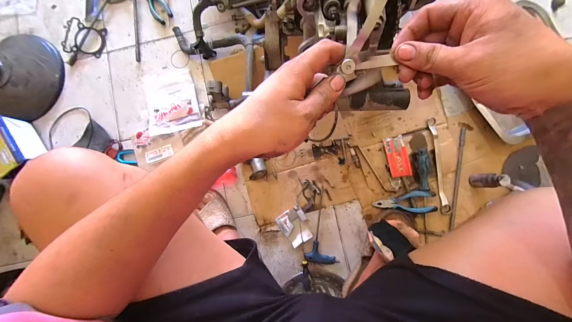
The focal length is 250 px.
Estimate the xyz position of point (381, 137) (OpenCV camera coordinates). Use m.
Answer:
(0.273, -0.066, 0.709)

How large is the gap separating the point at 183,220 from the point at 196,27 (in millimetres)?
677

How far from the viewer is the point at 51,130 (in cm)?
80.6

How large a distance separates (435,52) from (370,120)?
51.9cm

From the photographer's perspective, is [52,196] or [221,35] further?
[221,35]

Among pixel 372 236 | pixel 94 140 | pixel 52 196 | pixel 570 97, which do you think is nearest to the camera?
pixel 570 97

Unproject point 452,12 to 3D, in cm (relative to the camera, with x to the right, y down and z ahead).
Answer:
(13.6, -12.1, 20.3)

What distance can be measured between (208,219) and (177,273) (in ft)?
1.140

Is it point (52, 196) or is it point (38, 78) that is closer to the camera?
point (52, 196)

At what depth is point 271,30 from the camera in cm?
43.9

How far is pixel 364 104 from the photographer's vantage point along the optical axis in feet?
1.411

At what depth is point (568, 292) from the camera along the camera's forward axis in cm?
24.6

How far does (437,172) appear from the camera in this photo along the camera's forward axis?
2.248 ft

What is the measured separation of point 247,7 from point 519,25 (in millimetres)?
731

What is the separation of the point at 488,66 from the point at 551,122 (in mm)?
71

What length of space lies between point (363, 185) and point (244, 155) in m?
0.555

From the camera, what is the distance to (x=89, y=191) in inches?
10.73

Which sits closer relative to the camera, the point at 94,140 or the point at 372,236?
the point at 372,236

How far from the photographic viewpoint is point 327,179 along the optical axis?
2.324ft

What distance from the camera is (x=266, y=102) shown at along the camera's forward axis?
0.204 m

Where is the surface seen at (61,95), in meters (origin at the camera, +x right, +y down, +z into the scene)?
(-0.745, -0.218, 0.826)

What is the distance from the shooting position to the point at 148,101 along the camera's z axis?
0.769 metres

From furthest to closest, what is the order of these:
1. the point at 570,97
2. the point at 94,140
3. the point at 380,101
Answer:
the point at 94,140, the point at 380,101, the point at 570,97
